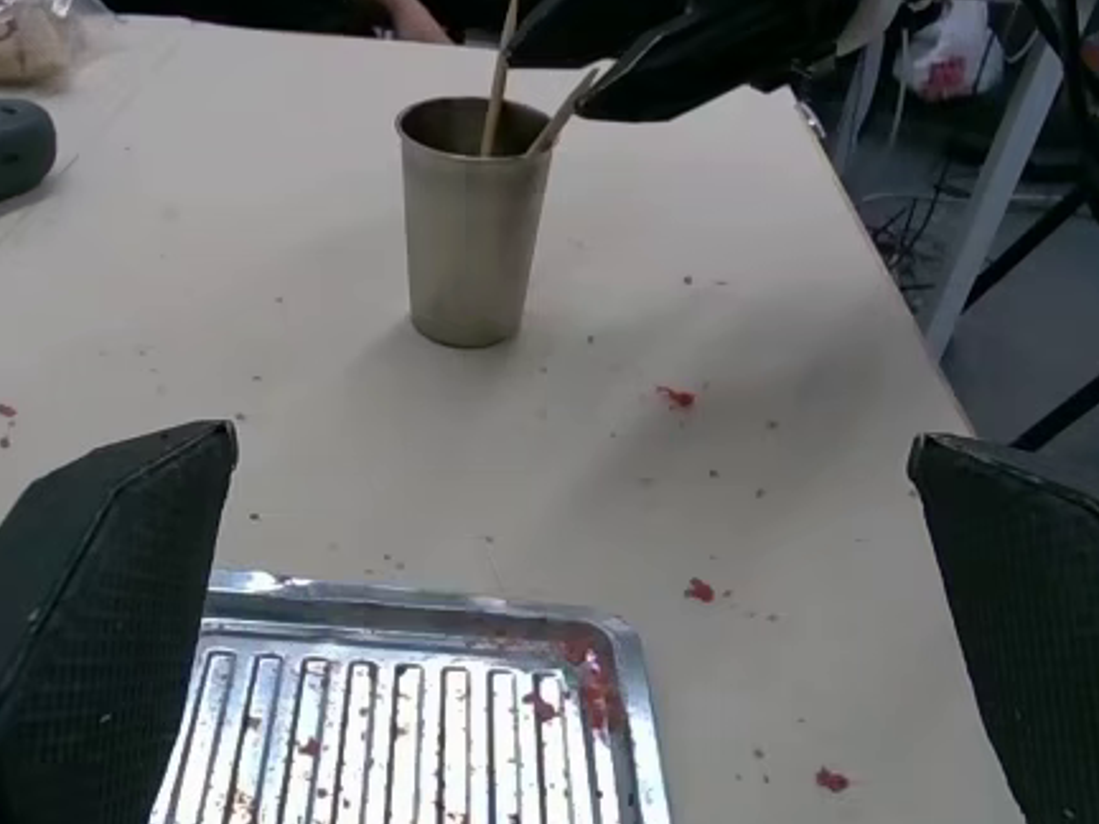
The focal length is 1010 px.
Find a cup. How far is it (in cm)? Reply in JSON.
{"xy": [469, 204], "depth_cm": 35.6}
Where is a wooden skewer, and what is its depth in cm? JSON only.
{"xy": [497, 90], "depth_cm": 35.8}
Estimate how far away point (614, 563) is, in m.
0.311
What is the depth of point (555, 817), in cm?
23.6
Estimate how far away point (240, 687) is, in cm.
25.7
